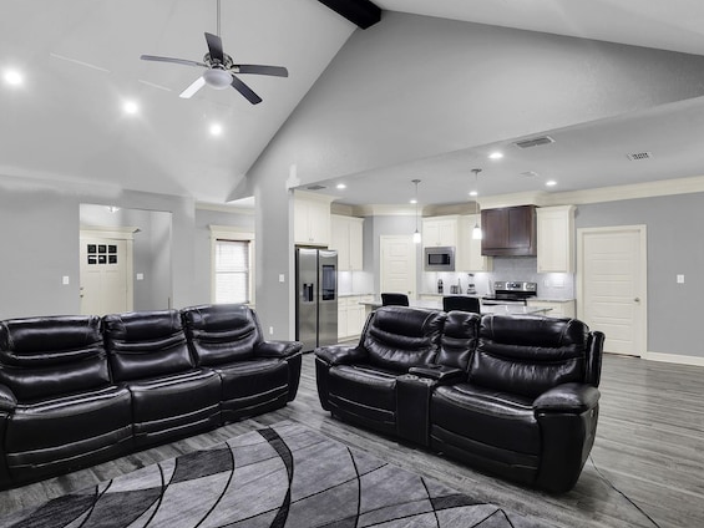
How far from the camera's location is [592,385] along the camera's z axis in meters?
2.98

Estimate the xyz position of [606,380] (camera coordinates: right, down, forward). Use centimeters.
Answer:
(313, 143, 525)

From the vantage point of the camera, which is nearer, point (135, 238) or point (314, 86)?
point (314, 86)

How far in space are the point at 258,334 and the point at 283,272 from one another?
7.10 feet

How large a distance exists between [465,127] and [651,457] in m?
3.27

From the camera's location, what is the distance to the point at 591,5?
295 cm

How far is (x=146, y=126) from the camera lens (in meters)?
5.83

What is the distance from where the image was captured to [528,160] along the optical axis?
5223 millimetres

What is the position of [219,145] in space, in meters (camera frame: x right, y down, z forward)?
(-2.04, -1.84, 6.63)

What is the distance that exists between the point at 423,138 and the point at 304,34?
2.18 m

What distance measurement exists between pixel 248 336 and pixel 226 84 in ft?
8.12

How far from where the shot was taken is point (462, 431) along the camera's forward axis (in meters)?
2.98

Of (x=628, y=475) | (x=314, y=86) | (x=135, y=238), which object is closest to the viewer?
(x=628, y=475)

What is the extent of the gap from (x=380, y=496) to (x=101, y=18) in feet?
16.7

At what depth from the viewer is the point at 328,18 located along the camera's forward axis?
5.40 metres

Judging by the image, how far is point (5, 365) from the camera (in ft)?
10.4

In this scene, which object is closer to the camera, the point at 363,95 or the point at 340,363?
the point at 340,363

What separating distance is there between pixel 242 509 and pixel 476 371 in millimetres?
2010

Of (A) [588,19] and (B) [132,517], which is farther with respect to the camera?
(A) [588,19]

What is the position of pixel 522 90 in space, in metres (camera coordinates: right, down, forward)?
(1.60, -1.63, 3.99)

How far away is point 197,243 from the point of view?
8411 millimetres

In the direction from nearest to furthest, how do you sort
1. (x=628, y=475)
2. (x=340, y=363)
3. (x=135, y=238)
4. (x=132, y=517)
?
(x=132, y=517), (x=628, y=475), (x=340, y=363), (x=135, y=238)

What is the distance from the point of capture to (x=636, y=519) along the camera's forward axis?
7.78ft
